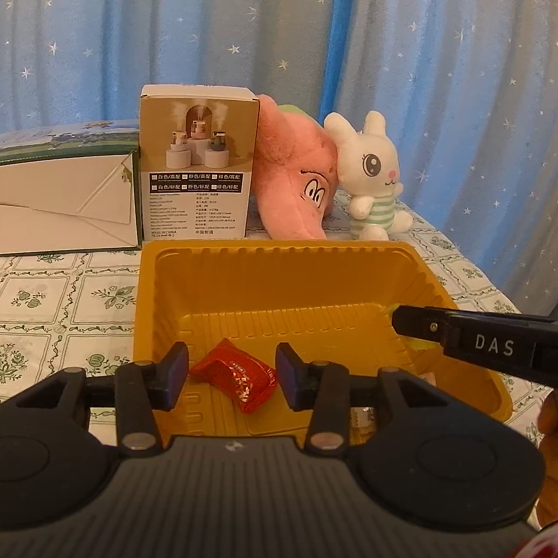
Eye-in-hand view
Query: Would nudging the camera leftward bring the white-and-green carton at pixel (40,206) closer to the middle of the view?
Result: yes
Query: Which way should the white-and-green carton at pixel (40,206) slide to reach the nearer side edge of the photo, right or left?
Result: left
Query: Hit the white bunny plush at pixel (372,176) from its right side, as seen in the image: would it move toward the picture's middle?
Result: yes
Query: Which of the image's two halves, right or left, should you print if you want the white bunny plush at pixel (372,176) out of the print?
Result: left
